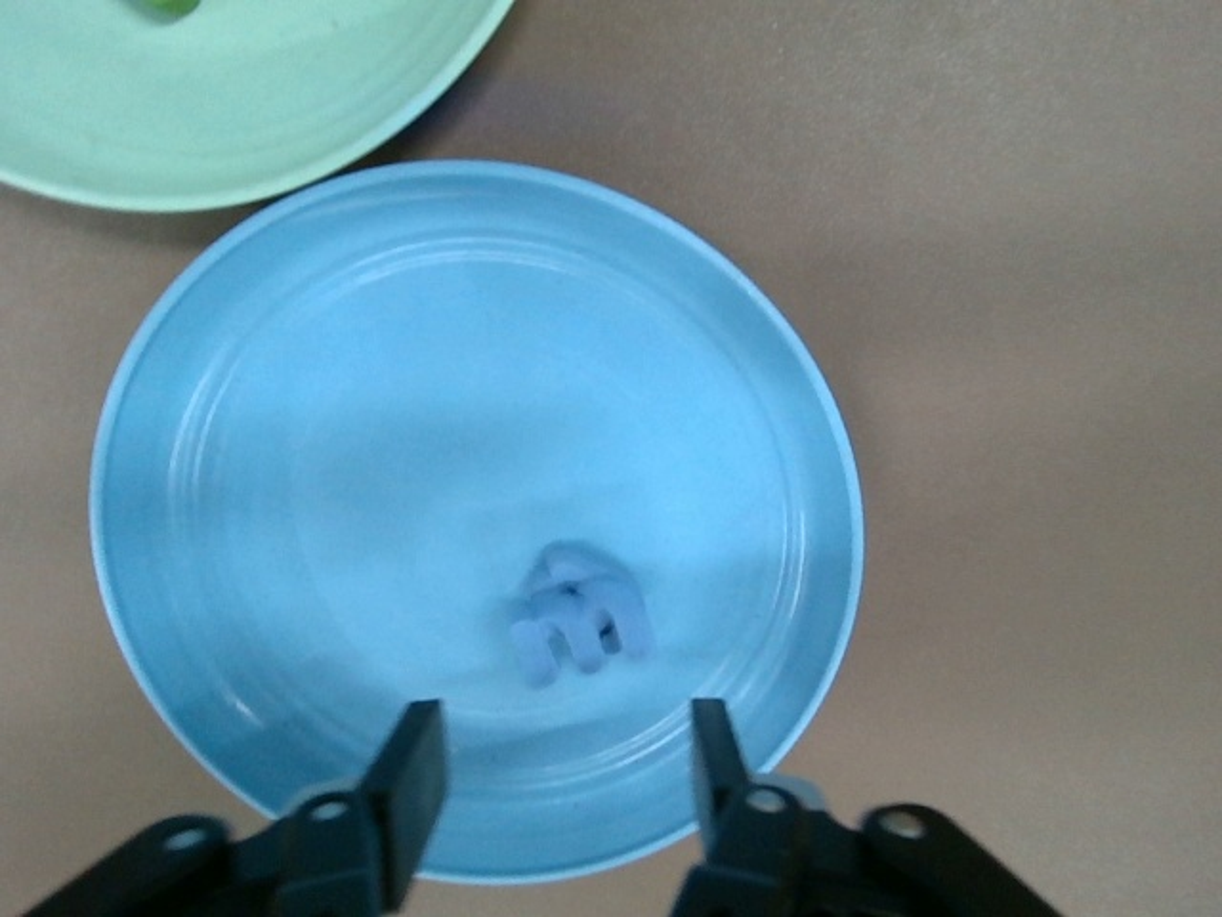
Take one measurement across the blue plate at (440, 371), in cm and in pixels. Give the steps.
Physical size ~ 19.5 cm
Opposite edges: (115, 378), (841, 655)
Apparent size = sqrt((841 - 115)**2 + (655 - 378)**2) = 777 px
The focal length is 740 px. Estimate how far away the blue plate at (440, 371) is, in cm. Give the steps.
Distance from the camera = focal length * physical size / apparent size = 740 * 19.5 / 777 = 18.6 cm
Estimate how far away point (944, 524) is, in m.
0.21
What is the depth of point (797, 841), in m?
0.10
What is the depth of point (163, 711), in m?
0.20
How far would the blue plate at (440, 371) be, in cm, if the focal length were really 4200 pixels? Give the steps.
Distance from the camera = focal length * physical size / apparent size = 4200 * 19.5 / 777 = 105.4 cm
